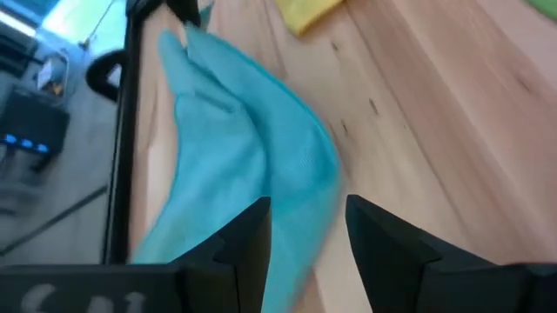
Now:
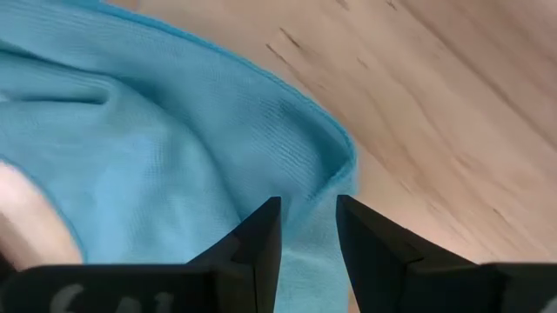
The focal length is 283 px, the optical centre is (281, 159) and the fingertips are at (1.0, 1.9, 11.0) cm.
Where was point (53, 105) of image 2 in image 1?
[212, 106]
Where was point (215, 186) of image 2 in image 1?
[259, 181]
